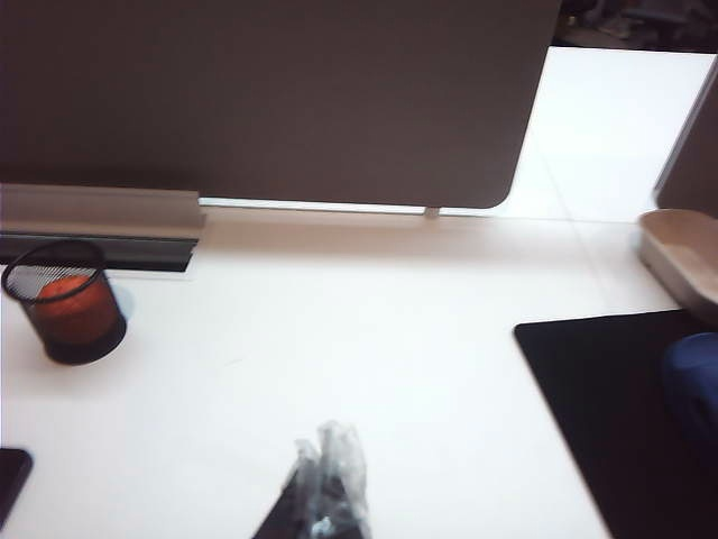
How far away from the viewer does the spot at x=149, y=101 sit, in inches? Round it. That's 24 inches.
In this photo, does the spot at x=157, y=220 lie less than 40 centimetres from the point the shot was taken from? no
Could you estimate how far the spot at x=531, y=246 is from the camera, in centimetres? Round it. 71 centimetres from the camera.
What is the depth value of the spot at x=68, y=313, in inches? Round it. Maybe 20 inches.
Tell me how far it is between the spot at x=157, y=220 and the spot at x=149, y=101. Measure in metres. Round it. They're about 0.16 metres apart.
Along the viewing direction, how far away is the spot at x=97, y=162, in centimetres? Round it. About 68 centimetres.
